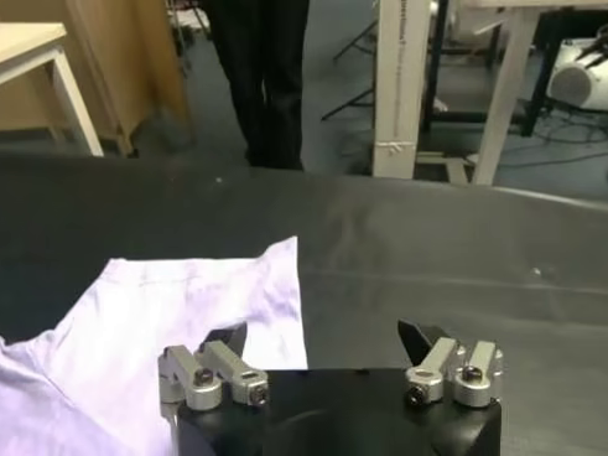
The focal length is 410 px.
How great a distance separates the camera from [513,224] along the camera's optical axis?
0.333 m

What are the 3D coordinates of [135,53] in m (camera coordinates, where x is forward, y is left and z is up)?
(2.057, 0.848, 0.875)

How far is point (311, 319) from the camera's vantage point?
27.3cm

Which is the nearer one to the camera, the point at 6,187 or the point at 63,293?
the point at 63,293

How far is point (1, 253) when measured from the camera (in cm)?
34.1

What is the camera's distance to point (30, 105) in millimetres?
2047

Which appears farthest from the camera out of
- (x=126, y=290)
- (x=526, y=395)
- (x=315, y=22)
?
(x=315, y=22)

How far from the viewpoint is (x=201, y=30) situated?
369.0cm

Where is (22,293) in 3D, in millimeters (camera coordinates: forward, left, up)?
(305, 213, -49)

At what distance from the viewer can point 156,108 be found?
7.545 feet

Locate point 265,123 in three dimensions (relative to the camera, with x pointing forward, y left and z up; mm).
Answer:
(1538, 144, 392)

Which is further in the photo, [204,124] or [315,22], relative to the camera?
[315,22]

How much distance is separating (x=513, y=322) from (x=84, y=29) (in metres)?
1.950

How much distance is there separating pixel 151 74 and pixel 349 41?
5.903ft

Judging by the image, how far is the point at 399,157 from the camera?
1131mm

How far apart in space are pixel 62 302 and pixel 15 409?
8.2 centimetres

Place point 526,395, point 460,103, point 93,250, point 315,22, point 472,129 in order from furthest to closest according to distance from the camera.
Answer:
point 315,22
point 460,103
point 472,129
point 93,250
point 526,395

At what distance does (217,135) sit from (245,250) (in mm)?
1938

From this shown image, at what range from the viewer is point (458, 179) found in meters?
1.699

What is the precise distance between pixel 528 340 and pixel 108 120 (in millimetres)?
2054

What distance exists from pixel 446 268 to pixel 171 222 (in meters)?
0.232

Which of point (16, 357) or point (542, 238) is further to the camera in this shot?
point (542, 238)

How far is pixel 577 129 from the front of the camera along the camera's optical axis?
2.023 m
